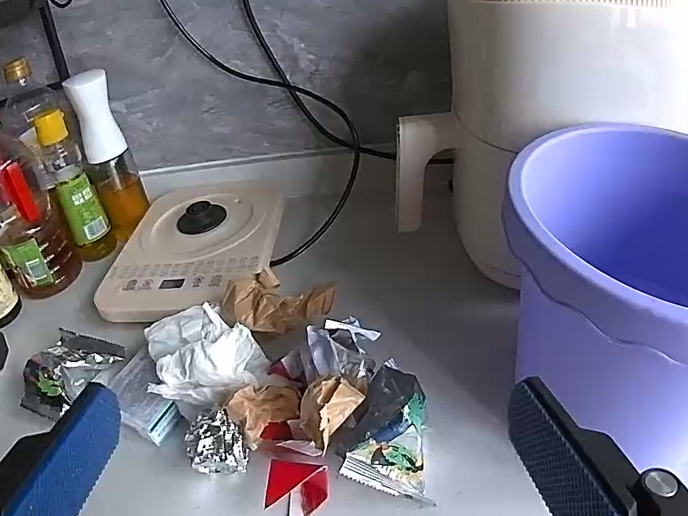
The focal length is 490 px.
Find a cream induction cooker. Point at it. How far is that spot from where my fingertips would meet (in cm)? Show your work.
Where the fingertips would meet: pixel (315, 377), depth ≈ 12.9 cm
Cream induction cooker: pixel (192, 249), depth ≈ 49.2 cm
Ahead = object depth − fingertip depth = 49.2 − 12.9 = 36.3 cm
Right of the fingertips ≈ -12.2 cm
Down from the fingertips ≈ -2.9 cm
Distance = √(ahead² + right² + down²) = √(36.3² + (-12.2)² + (-2.9)²) = 38.4 cm
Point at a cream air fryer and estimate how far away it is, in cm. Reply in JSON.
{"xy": [567, 95], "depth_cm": 28.5}
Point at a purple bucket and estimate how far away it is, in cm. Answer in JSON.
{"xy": [661, 269], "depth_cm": 30.0}
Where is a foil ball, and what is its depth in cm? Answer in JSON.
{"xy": [217, 440], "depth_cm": 28.6}
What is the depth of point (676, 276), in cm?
29.0
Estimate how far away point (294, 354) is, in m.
0.342
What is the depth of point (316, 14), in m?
0.489
